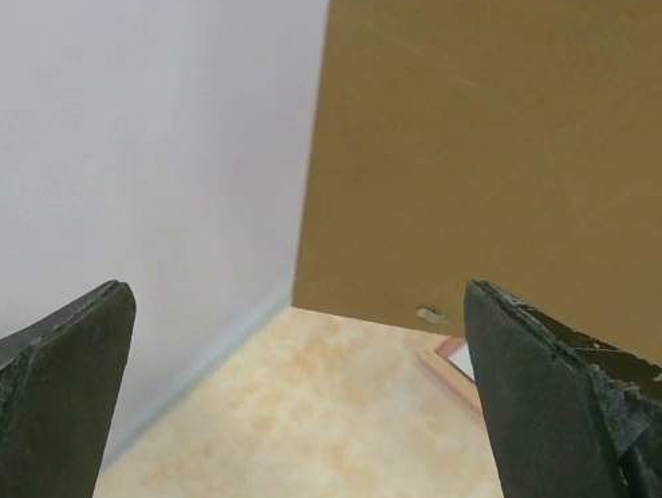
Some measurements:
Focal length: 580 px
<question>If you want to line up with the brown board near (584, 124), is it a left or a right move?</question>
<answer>Right.</answer>
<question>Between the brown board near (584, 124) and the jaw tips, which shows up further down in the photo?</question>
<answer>The jaw tips.</answer>
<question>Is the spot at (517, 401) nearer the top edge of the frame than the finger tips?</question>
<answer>No.</answer>
